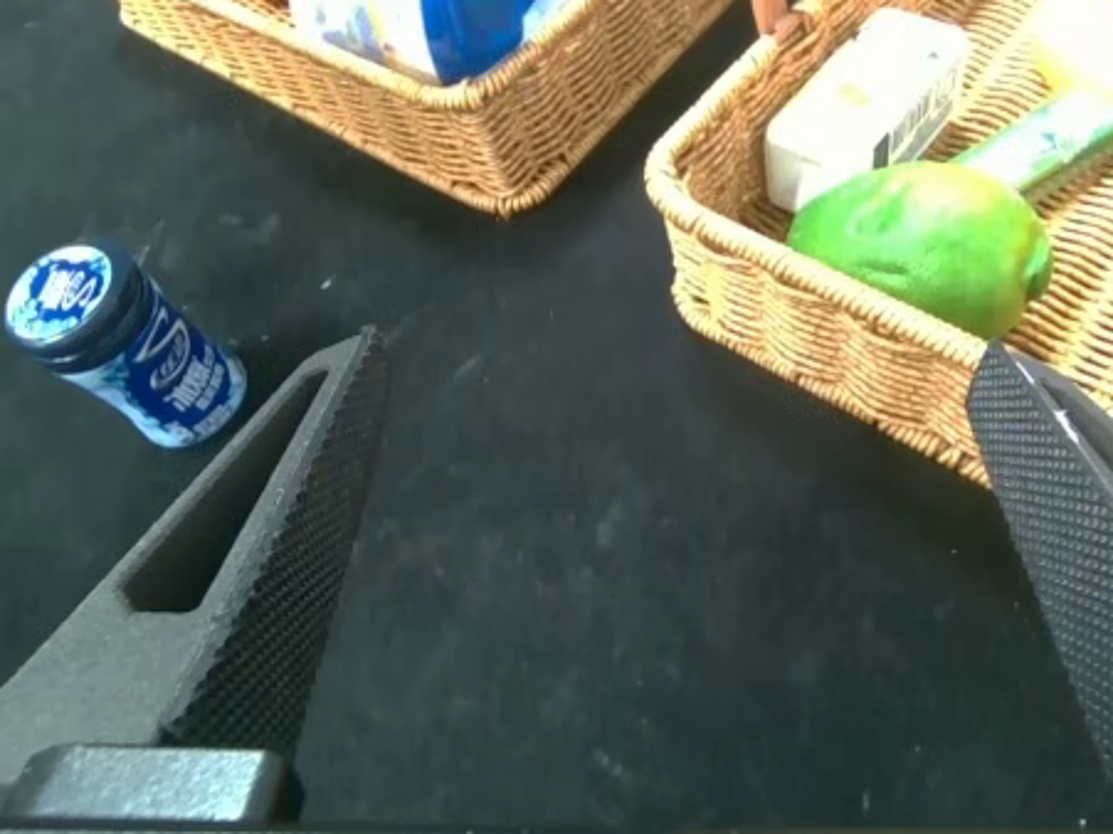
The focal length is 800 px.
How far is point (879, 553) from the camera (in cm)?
25.8
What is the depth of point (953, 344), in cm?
21.5
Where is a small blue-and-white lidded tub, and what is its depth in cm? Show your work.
Location: (119, 349)
Edge pixels: (85, 389), (170, 302)
Apparent size = √((170 - 85)² + (389 - 302)²) = 122 px
Actual size ≈ 4.4 cm
Distance from the camera = focal length × actual size / apparent size = 800 × 4.4 / 122 = 28.9 cm
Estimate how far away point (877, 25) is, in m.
0.31
